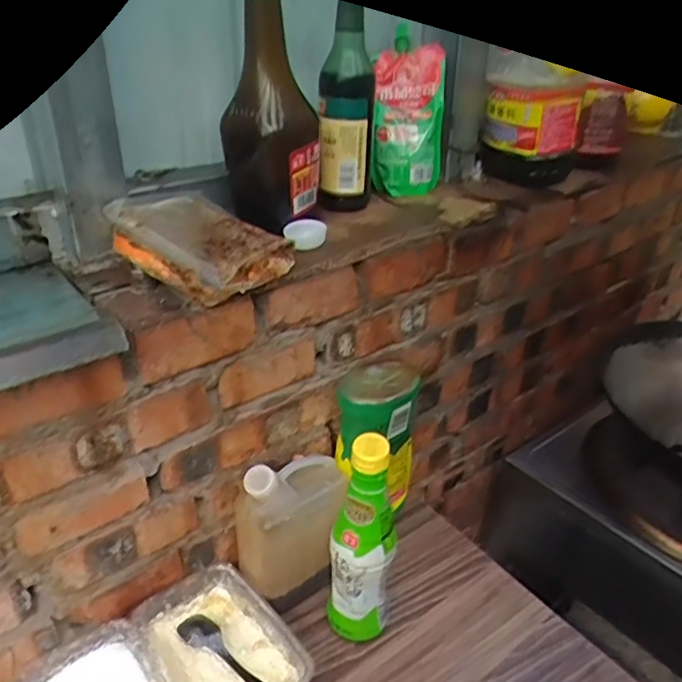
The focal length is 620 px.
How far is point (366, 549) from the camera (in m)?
0.58
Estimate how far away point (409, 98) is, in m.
0.76
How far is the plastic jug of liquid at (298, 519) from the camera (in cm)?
64.9
